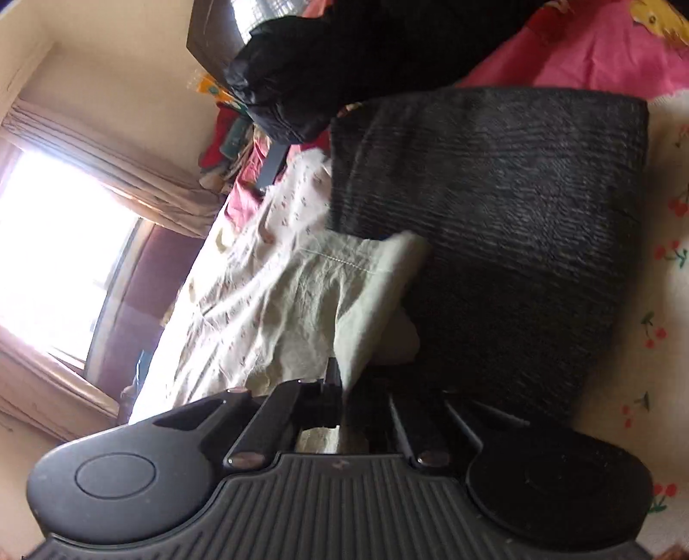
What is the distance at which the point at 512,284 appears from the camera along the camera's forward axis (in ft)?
0.402

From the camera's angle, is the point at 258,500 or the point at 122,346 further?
the point at 122,346

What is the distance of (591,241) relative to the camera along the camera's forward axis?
9.0cm

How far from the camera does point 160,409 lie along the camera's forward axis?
66.4cm

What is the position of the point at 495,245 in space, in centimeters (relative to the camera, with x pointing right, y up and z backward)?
(7.0, 2.0, -13.3)

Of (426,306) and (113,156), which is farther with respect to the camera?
(113,156)

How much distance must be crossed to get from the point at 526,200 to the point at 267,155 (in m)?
0.750

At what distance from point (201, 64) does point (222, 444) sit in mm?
1548

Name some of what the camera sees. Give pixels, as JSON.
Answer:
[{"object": "stitched hem", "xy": [345, 259]}]

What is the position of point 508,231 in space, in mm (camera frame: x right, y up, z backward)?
(75, 26, -127)

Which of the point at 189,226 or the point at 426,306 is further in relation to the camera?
the point at 189,226

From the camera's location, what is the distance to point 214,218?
1.955 m

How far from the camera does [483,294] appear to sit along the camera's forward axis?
13.4 centimetres

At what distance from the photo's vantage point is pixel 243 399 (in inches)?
3.14

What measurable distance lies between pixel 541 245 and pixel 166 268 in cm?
220.3

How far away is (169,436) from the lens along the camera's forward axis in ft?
0.192

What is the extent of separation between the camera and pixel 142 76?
59.33 inches

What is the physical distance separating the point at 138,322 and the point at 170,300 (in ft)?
0.982
